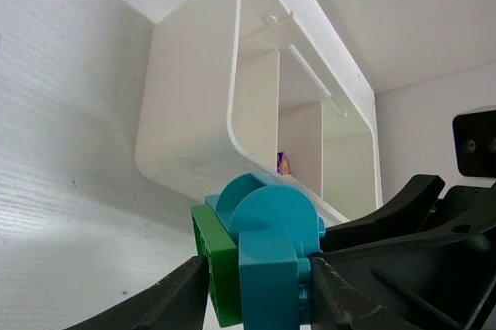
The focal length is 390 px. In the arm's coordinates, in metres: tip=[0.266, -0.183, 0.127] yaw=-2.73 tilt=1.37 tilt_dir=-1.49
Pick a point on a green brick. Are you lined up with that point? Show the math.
Green brick: at (217, 271)
Where the gripper would land if it went straight down: (69, 288)
Offset right in the picture ≈ -0.016 m (measured in the arm's xy plane; from this camera angle, the point appears right of the landing spot)
Offset up in the picture ≈ -0.004 m
Picture right, in the arm's axes = (cos(yaw), sin(yaw)) = (cos(-2.73), sin(-2.73)) = (-0.916, -0.400)
Picture up, in the arm's axes = (-sin(yaw), cos(yaw)) = (0.400, -0.916)
Move = offset right · picture right + offset up · picture up = -0.016 · (-0.916, -0.400) + (-0.004) · (0.400, -0.916) = (0.013, 0.010) m
Goal = tip + move = (0.266, -0.183) + (0.013, 0.010) = (0.279, -0.173) m
Length of the move = √(0.013² + 0.010²) = 0.016 m
Lined up (within 0.02 m)? 0.016 < 0.02, so yes
